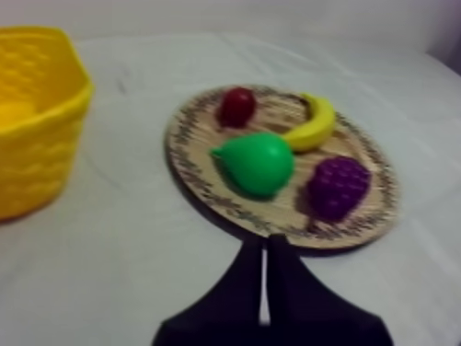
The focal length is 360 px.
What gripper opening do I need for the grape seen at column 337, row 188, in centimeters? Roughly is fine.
Roughly 6 cm

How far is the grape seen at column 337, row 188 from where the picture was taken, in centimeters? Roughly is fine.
Roughly 38 cm

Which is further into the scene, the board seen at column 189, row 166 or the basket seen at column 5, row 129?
The board

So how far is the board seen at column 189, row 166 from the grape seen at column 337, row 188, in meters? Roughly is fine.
Roughly 0.17 m

